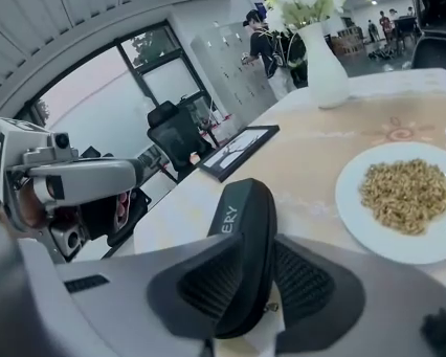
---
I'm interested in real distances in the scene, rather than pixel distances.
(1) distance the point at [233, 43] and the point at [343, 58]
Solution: It's about 3.54 metres.
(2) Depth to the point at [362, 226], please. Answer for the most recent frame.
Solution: The depth is 0.10 metres.
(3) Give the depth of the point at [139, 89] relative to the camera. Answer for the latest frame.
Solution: The point at [139, 89] sits about 2.23 metres away.
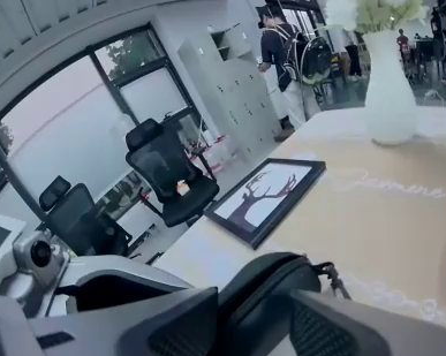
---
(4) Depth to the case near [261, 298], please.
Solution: About 0.10 metres.
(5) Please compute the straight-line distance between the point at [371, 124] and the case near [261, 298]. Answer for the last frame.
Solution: It's about 0.36 metres.
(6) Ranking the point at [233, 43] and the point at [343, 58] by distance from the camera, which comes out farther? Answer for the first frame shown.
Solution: It's the point at [343, 58].
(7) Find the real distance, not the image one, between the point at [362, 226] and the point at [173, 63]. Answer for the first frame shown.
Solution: Approximately 3.14 metres.
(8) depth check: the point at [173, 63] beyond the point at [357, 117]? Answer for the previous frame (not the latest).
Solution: yes
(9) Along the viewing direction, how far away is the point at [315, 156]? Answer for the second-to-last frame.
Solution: About 0.22 metres.
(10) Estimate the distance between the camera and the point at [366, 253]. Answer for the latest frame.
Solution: Approximately 0.13 metres.
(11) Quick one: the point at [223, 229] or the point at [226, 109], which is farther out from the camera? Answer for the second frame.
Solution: I'd go with the point at [226, 109].
